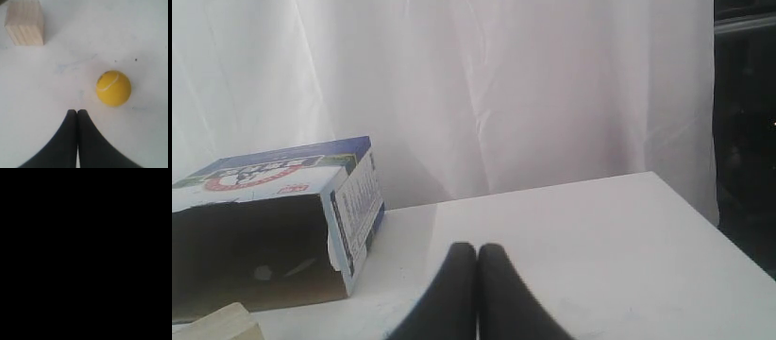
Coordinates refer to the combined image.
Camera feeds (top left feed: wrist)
Prompt: If I'm looking through this camera, how far away is the ball at column 113, row 88?
Response: 278 mm

Prompt: Given the point at column 144, row 88 and the point at column 118, row 75, return the one closer to the camera.
Response: The point at column 118, row 75

Prompt: How far is the point at column 66, row 99 to the ball at column 113, row 88?
Response: 94 mm

Prompt: I wonder if the point at column 120, row 53 is further away from the camera than the point at column 125, row 146.
Response: Yes

Prompt: Estimate depth: the point at column 16, row 40.
Response: 338 mm

